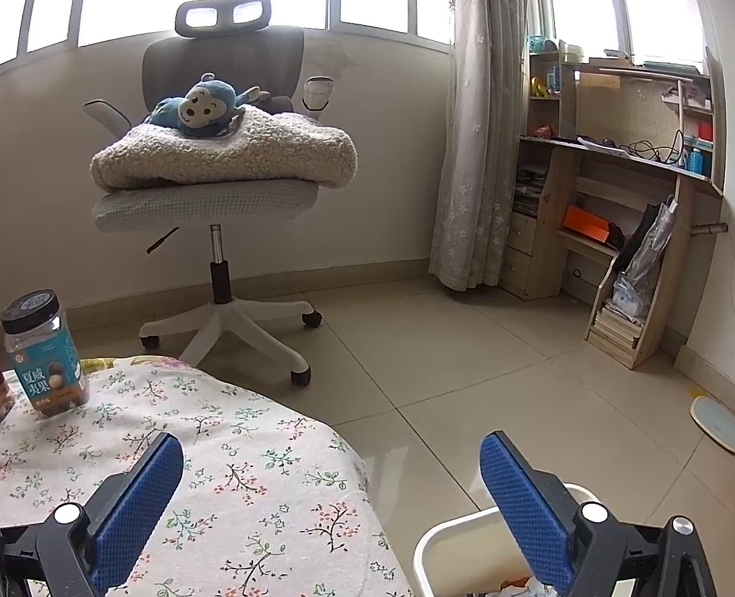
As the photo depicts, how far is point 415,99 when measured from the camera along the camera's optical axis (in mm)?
1387

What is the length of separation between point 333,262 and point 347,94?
694 millimetres

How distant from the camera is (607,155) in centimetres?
117.1

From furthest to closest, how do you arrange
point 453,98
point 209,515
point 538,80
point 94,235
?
point 538,80 → point 453,98 → point 94,235 → point 209,515

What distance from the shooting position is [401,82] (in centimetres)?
133.3

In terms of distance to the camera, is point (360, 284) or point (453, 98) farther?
point (360, 284)

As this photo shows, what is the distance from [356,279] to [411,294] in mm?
243

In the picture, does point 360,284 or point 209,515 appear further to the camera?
point 360,284

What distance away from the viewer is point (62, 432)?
12.89 inches

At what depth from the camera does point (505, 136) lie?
51.05 inches

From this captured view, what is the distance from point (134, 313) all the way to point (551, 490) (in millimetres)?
1432

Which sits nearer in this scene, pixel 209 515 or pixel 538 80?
pixel 209 515

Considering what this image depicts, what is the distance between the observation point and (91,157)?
91.3 cm

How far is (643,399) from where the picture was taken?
898mm

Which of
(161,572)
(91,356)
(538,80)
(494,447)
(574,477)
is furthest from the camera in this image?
(538,80)

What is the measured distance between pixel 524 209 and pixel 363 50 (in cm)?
93.3

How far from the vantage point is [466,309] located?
55.16 inches

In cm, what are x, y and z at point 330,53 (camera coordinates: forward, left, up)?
(117.3, 11.5, 94.6)

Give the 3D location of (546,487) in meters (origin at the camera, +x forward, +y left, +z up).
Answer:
(0.077, -0.047, -0.047)

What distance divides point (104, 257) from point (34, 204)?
14.07 inches

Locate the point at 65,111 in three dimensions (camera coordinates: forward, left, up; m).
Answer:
(0.798, 0.982, 0.677)

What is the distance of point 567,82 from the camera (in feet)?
4.539

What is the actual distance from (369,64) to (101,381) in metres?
1.405
